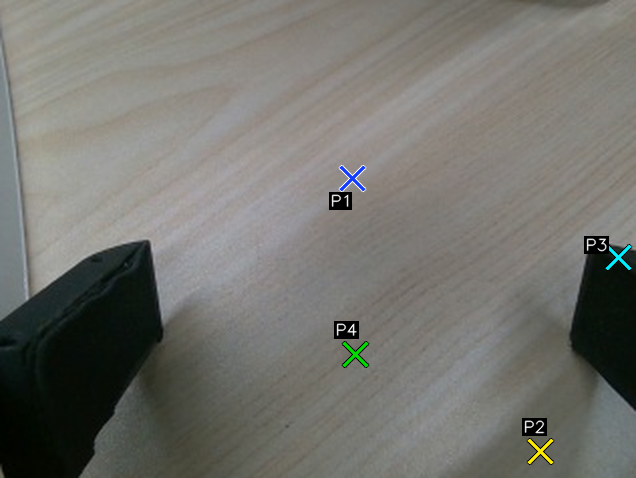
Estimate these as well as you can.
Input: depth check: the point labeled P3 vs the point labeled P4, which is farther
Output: The point labeled P4
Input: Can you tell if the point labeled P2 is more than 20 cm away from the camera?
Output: No
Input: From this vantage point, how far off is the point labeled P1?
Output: 11.9 cm
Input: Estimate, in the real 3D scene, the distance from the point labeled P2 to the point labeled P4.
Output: 4.3 cm
